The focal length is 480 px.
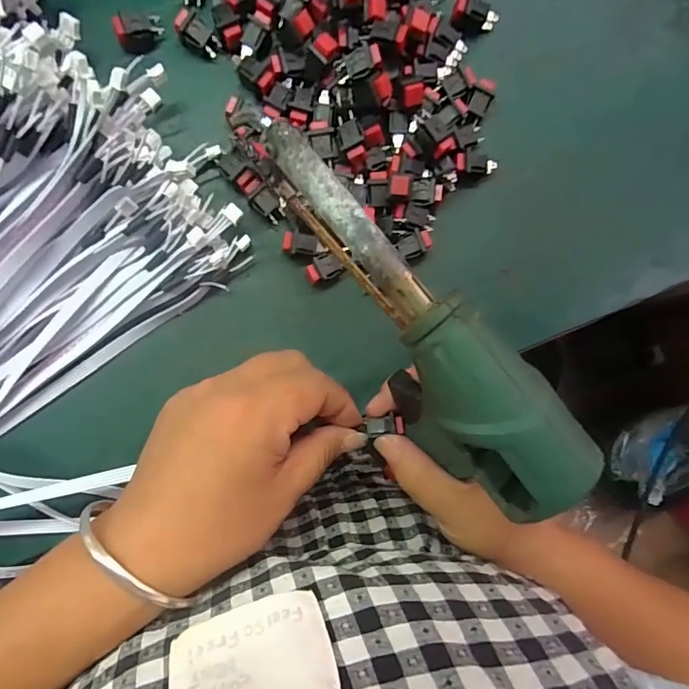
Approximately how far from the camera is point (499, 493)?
0.605 ft

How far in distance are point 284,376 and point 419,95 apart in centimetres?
18.0

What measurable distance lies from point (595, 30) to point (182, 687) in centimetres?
41.0

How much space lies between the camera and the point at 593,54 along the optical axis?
0.33m

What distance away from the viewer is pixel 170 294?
0.879 ft

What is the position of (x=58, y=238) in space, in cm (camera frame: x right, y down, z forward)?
(-15.0, -5.2, 25.5)

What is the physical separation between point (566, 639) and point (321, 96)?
289 mm

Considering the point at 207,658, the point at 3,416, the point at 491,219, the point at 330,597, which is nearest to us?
the point at 207,658

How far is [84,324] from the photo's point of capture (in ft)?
0.87

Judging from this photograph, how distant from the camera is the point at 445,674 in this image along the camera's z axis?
0.493 feet

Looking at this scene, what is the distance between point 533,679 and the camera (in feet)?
0.50

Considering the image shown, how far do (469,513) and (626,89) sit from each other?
281mm

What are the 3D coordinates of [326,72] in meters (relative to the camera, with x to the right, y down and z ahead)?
(-0.011, -0.147, 0.289)

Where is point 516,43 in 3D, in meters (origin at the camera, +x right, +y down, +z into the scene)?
(0.102, -0.174, 0.315)

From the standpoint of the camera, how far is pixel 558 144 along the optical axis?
0.31 metres

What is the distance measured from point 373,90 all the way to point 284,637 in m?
0.27

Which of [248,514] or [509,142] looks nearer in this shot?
[248,514]

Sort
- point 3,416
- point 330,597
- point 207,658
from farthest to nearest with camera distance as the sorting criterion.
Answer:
point 3,416 → point 330,597 → point 207,658

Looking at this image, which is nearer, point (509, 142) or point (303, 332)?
point (303, 332)

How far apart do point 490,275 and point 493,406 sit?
15.8 centimetres

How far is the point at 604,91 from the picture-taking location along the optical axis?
1.059 ft

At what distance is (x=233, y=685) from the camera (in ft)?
0.49

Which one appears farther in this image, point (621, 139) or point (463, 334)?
point (621, 139)
